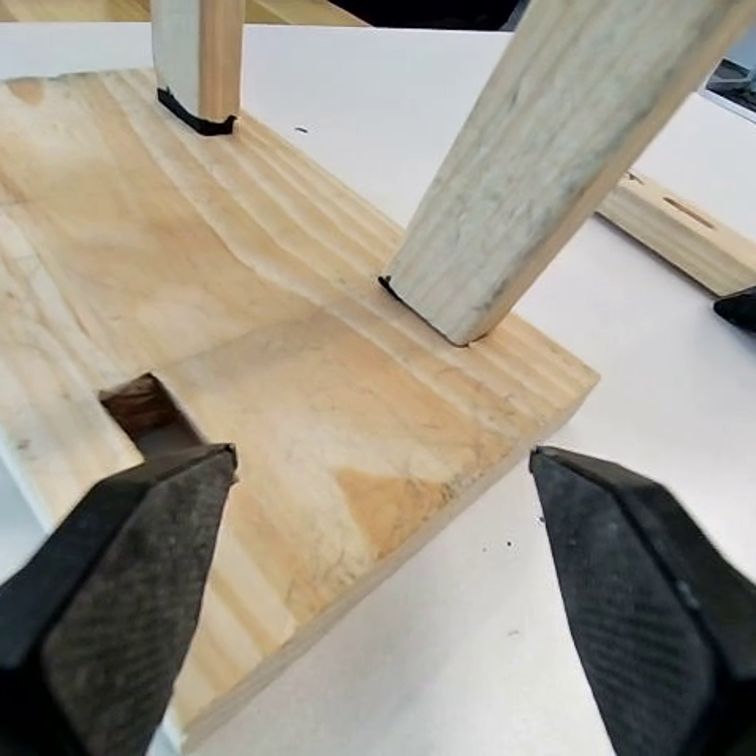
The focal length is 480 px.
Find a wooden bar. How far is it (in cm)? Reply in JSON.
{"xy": [597, 71], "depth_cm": 11.1}
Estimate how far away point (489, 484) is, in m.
0.148
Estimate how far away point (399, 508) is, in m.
0.121
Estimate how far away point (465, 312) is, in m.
0.157
